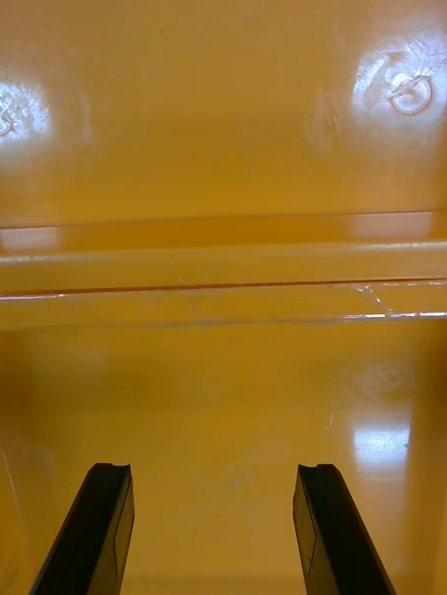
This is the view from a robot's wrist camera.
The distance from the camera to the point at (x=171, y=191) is 20 centimeters.
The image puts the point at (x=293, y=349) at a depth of 22 centimeters.
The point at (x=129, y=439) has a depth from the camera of 24 centimeters.
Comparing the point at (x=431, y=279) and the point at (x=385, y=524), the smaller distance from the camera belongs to the point at (x=431, y=279).
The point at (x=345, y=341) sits 22 centimeters from the camera.
